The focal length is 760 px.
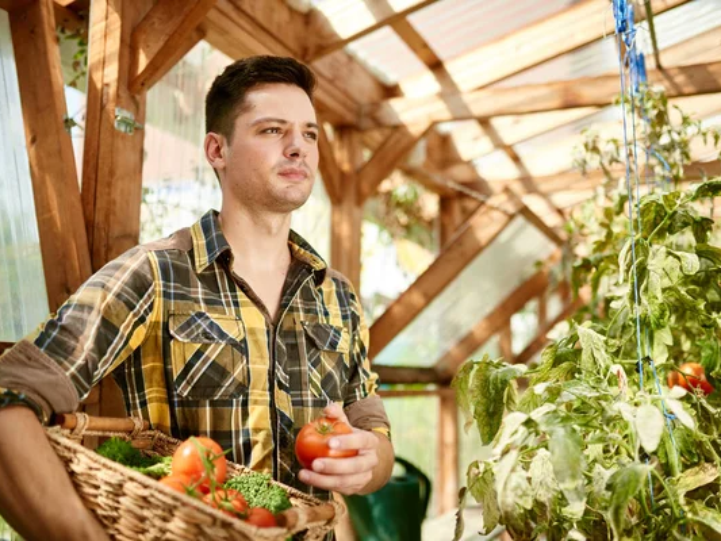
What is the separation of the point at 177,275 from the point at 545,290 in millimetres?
5032

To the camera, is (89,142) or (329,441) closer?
(329,441)

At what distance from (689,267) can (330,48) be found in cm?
197

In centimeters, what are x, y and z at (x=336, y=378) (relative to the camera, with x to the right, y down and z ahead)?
(-5, 23, 159)

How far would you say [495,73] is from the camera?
12.1 feet

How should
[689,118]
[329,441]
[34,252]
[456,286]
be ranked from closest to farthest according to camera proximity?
[329,441] < [34,252] < [689,118] < [456,286]

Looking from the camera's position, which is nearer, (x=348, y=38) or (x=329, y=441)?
(x=329, y=441)

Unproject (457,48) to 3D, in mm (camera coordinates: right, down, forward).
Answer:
(494, -1129, 3832)

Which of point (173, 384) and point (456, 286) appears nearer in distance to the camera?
point (173, 384)

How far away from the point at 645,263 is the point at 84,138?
4.87ft

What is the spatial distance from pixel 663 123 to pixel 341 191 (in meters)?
1.55

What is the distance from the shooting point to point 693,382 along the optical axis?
194 centimetres

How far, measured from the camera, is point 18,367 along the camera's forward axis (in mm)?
1134

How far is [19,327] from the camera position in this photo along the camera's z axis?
6.53ft

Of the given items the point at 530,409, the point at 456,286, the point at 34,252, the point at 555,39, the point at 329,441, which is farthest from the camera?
the point at 456,286

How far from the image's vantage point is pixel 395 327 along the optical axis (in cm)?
385

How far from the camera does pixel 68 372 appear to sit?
1180 mm

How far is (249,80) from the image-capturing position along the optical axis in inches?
61.5

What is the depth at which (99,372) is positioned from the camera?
1.25 metres

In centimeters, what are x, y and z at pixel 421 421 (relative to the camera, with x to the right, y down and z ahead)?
(45, 112, 561)

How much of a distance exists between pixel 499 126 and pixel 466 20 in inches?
46.6

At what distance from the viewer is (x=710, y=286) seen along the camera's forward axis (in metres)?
1.78

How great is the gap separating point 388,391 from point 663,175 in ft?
7.76
